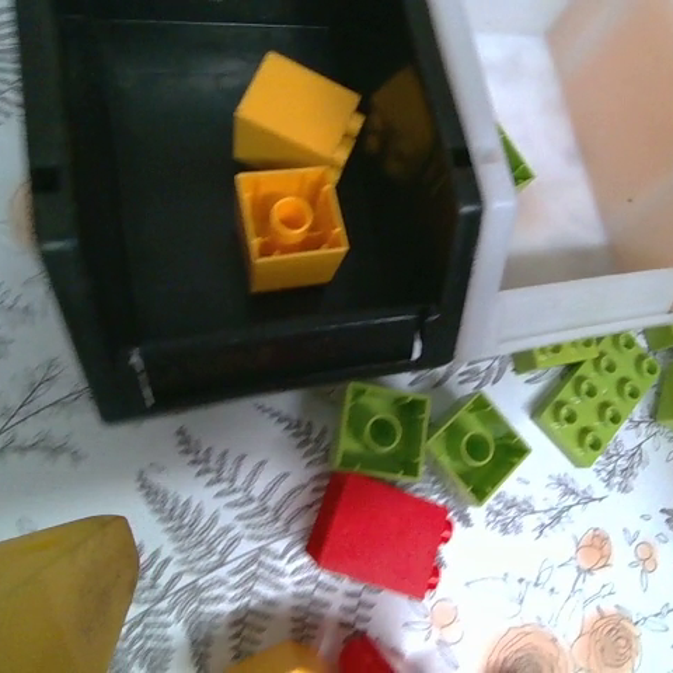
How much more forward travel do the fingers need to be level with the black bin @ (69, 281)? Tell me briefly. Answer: 58 millimeters more.
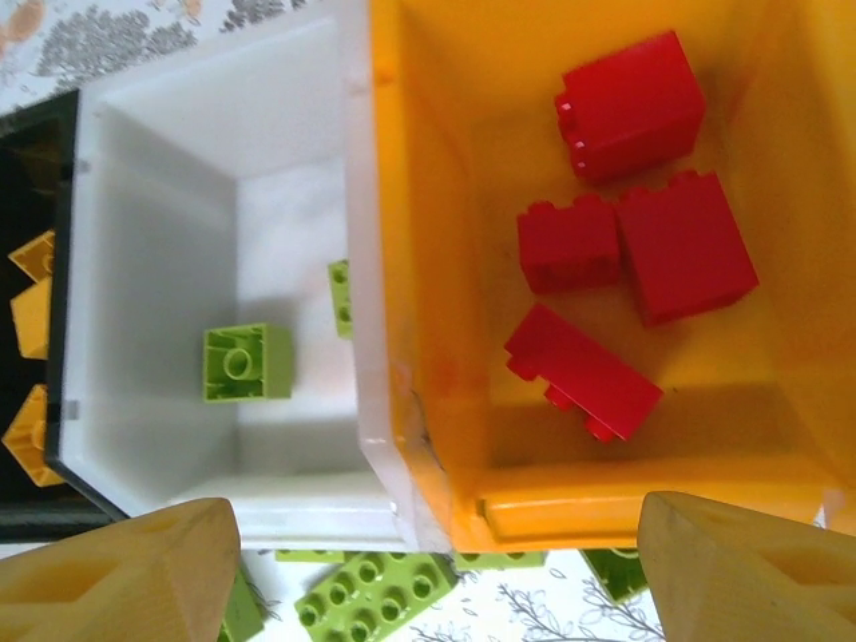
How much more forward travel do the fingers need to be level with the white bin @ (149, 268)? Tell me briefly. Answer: 126 millimeters more.
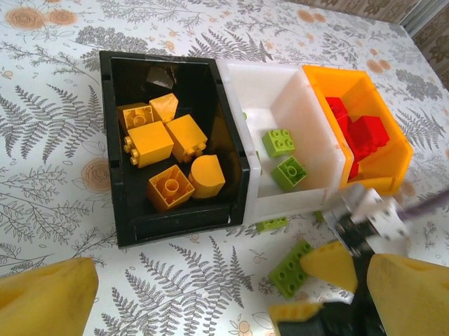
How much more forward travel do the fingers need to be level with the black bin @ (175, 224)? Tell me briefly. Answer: 133 millimeters more.
